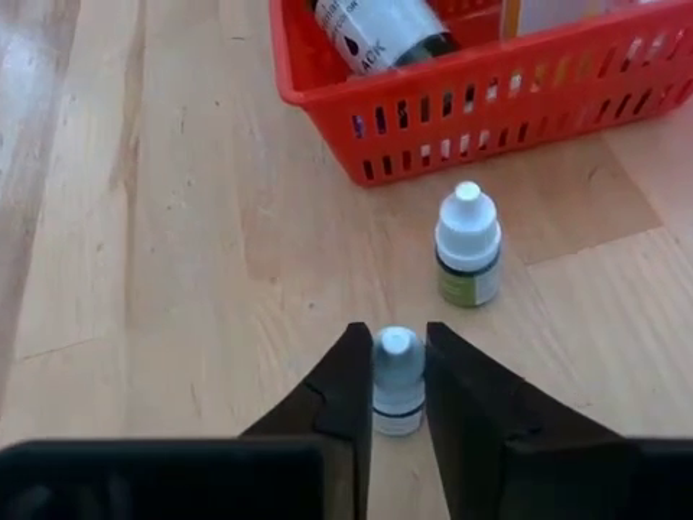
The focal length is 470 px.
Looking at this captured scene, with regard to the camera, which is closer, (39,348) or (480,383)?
(480,383)

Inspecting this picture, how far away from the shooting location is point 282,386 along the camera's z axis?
0.495ft

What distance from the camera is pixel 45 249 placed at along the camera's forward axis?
203 millimetres

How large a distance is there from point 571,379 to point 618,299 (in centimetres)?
3.1

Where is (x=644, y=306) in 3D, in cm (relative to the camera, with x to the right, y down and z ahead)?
(9.2, 1.5, 14.3)

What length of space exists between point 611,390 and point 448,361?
78mm

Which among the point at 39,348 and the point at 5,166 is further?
the point at 5,166

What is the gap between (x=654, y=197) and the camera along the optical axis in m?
0.162

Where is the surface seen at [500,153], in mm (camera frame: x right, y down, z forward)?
(60, -41, 182)

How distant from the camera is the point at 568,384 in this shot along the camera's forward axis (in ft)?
0.442

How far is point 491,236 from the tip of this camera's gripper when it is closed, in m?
0.042

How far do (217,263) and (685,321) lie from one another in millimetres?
159

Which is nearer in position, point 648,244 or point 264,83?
point 648,244

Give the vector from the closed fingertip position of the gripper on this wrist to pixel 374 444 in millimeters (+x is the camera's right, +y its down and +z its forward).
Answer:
(-3, 34, 27)

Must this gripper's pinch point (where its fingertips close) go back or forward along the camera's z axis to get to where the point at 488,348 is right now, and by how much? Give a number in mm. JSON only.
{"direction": "forward", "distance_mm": 36}

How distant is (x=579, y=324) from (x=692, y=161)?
8.0cm

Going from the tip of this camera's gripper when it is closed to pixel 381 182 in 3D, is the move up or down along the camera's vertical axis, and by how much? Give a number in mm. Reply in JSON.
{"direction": "up", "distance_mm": 49}

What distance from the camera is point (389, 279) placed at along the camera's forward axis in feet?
0.539

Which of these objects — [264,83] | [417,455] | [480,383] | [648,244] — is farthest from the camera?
[264,83]

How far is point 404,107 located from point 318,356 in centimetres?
8.4

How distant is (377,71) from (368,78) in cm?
3.5

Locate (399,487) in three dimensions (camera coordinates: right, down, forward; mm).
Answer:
(15, 63, 129)

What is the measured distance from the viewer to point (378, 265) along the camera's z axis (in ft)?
0.551

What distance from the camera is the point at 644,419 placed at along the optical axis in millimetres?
126

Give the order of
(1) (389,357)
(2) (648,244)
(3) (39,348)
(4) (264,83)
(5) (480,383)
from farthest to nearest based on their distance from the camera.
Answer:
(4) (264,83) > (3) (39,348) > (2) (648,244) > (1) (389,357) > (5) (480,383)

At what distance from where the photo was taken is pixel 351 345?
92mm

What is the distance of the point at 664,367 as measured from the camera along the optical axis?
0.434ft
